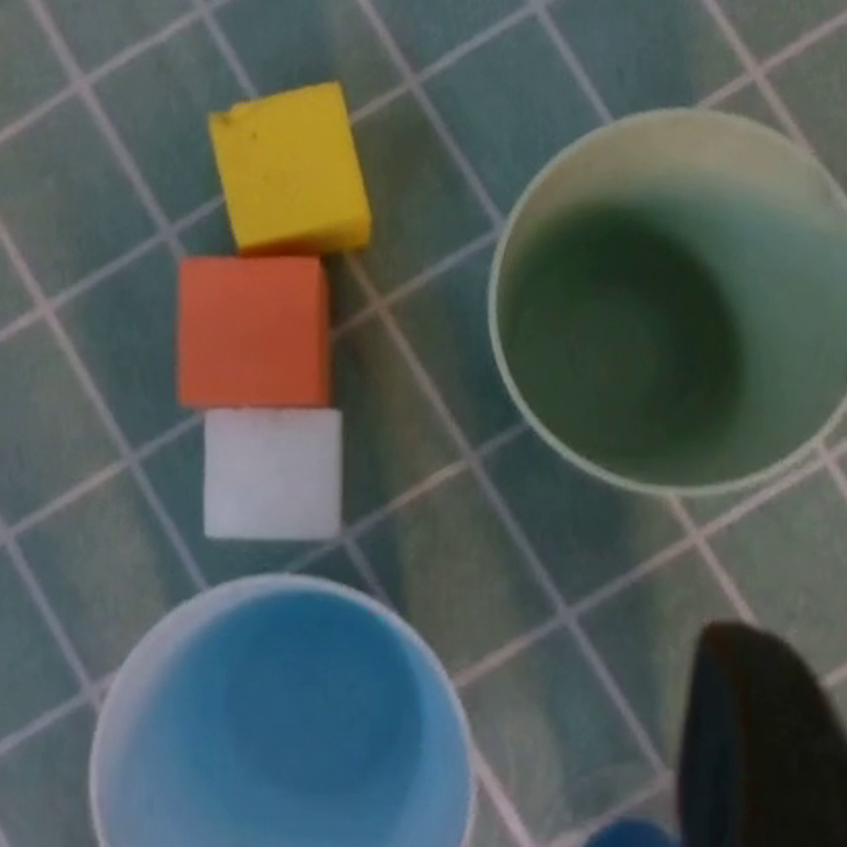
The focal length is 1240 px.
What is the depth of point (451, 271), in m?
0.36
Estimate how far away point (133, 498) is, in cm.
34.2
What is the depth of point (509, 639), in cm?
35.4
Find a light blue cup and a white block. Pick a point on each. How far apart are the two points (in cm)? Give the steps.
Light blue cup: pixel (281, 713), depth ≈ 33.0 cm
White block: pixel (273, 459), depth ≈ 31.4 cm
Difference across the image ≈ 6.8 cm
Depth difference = 33.0 - 31.4 = 1.6 cm
Distance = sqrt(difference across the image^2 + depth difference^2) = sqrt(6.8^2 + 1.6^2) = 7.0 cm
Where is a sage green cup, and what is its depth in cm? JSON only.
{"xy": [680, 310], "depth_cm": 33.8}
